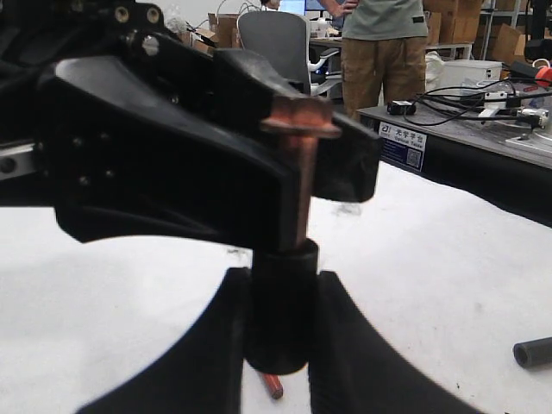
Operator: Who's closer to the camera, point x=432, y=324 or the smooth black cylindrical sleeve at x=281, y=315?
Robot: smooth black cylindrical sleeve at x=281, y=315
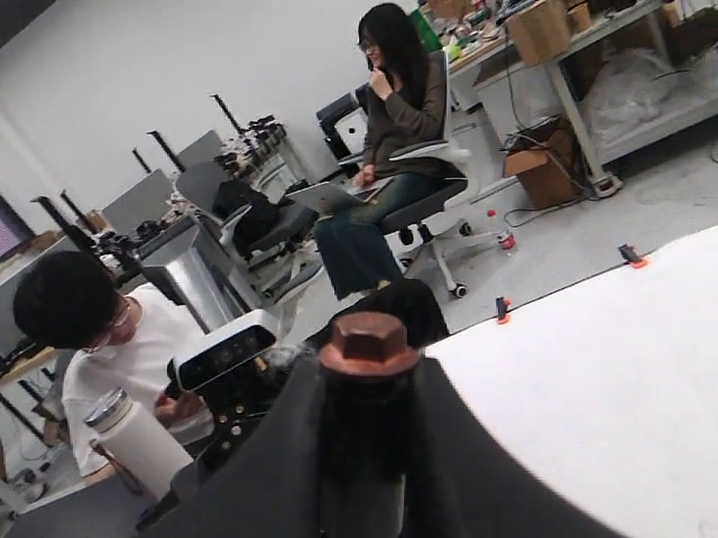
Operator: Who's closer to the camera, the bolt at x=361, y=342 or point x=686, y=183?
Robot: bolt at x=361, y=342
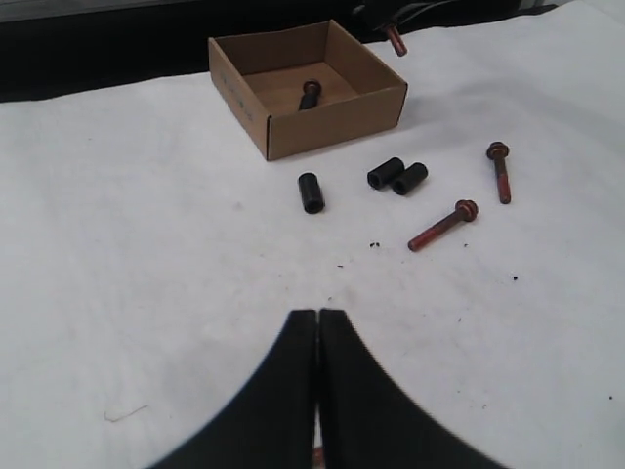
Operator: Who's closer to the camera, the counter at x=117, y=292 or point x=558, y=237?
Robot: counter at x=117, y=292
